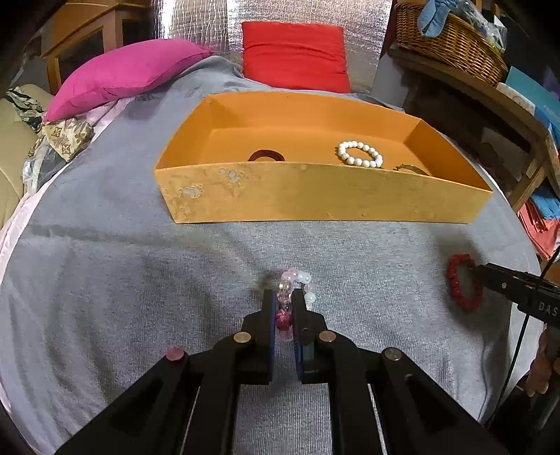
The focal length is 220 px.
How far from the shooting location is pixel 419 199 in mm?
170

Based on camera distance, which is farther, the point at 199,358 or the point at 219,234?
the point at 219,234

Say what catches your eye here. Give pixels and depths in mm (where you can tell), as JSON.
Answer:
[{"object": "grey cloth", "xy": [104, 279], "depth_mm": 134}, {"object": "pink bead bracelet", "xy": [283, 295]}]

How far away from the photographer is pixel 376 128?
0.983 ft

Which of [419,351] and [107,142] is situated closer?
[419,351]

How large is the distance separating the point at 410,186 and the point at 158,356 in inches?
9.23

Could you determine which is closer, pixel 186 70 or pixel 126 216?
pixel 126 216

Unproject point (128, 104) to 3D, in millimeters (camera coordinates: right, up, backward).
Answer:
(-356, 318, -333)

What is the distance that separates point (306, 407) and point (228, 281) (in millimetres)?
101

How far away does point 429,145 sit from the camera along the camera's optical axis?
271 millimetres

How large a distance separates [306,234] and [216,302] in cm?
9.1

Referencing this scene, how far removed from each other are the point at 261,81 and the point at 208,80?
0.801 feet

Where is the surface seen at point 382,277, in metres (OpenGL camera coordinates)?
(0.082, -0.030, -0.156)

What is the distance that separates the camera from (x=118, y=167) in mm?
232

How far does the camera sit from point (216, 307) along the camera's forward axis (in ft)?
0.446

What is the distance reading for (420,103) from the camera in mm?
760

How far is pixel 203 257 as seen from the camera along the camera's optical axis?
16.0 cm

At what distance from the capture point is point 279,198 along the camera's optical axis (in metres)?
0.165
